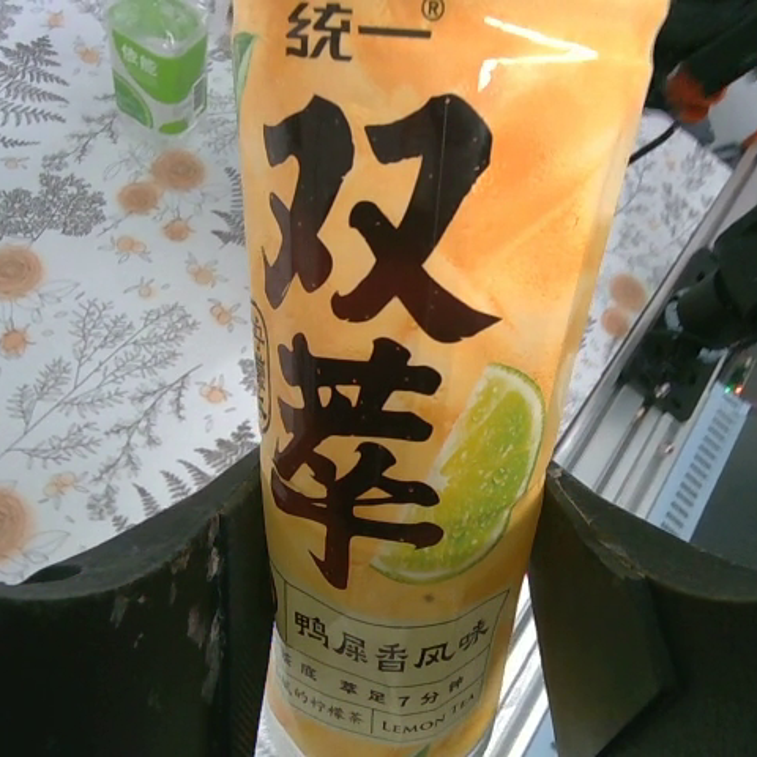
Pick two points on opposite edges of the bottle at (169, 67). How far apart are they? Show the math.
True span ≈ 6.3 cm
Edges: (112, 67), (205, 67)
Span in pixels = 205 - 112 = 93 px
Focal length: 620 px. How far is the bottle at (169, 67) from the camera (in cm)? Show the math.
Depth = focal length × true span / span in pixels = 620 × 6.3 / 93 = 42.0 cm
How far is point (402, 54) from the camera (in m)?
0.068
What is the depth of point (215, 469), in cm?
41.1
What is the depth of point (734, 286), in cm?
47.9
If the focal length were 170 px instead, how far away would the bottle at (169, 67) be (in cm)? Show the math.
Depth = focal length × true span / span in pixels = 170 × 6.3 / 93 = 11.5 cm
